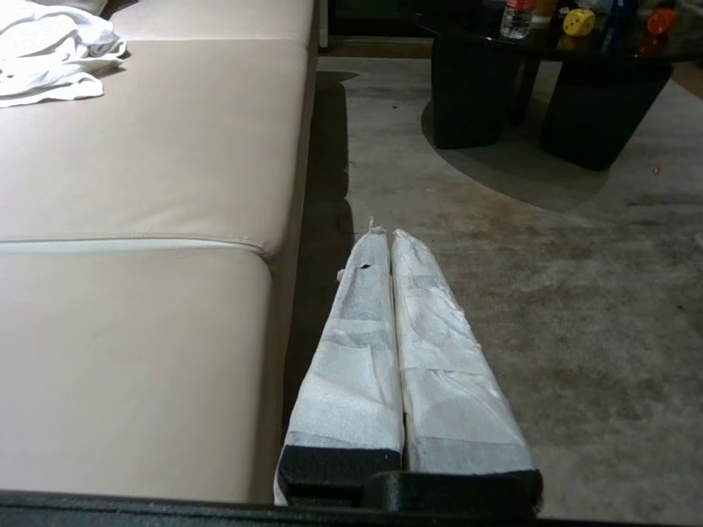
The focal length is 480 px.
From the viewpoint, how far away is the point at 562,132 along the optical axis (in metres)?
1.539

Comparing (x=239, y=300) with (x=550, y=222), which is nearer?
(x=239, y=300)

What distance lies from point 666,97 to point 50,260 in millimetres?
2356

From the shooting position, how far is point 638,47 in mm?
1110

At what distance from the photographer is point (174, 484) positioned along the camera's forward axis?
1.011 feet

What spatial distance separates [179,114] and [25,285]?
0.389 m

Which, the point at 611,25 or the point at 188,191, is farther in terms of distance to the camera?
the point at 611,25

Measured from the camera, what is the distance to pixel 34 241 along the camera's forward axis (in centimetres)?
50.6

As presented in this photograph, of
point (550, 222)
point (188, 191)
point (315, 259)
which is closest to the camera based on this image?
point (188, 191)

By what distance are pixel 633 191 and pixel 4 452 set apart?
5.298 ft

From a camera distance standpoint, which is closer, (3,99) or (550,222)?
(3,99)

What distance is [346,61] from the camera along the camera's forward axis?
7.374ft

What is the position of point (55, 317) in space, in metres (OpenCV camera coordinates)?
(-0.264, 0.048, 0.414)

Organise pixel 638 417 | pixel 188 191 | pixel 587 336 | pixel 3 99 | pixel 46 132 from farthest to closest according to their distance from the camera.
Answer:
pixel 587 336, pixel 638 417, pixel 3 99, pixel 46 132, pixel 188 191

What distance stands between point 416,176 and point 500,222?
0.313 metres

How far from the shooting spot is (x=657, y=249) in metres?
1.235

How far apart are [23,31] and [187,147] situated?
490 mm

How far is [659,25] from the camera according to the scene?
45.73 inches

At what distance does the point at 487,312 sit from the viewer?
1.047 m

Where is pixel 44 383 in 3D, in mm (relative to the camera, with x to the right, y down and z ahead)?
(-240, 94, 360)

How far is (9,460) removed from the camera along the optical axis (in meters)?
0.315

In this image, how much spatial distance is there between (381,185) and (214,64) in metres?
0.635

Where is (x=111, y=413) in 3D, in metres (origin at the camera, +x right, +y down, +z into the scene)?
(-0.178, 0.111, 0.345)
